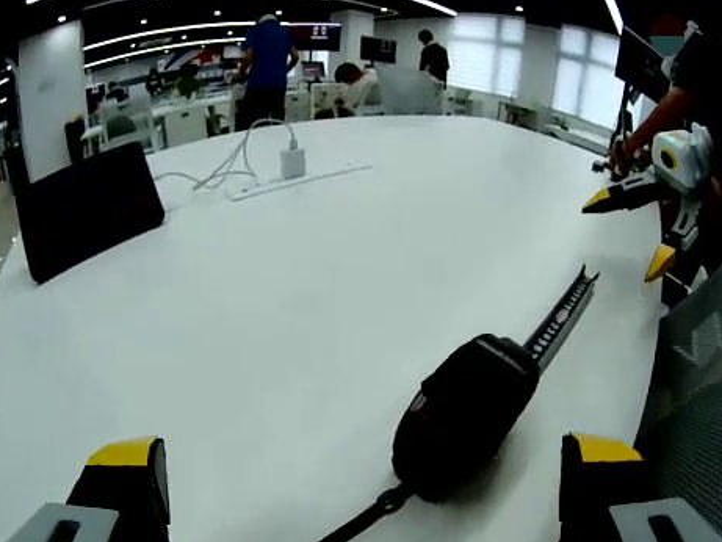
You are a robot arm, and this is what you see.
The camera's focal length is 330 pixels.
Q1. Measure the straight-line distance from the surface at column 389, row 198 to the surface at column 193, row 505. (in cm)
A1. The distance is about 46.9 cm.

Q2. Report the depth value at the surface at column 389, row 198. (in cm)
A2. Depth: 51.2 cm.

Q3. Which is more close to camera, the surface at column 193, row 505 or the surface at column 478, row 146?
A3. The surface at column 193, row 505, I think.

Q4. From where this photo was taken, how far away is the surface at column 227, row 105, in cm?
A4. It's roughly 304.3 cm from the lens.

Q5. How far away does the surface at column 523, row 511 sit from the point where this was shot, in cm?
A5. The camera is 13.8 cm from the surface at column 523, row 511.

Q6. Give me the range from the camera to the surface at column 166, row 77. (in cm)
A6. Depth: 473.3 cm.

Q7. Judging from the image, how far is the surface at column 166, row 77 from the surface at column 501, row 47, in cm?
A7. It comes to 600.1 cm.

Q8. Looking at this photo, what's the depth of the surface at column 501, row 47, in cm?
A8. Roughly 427.5 cm.

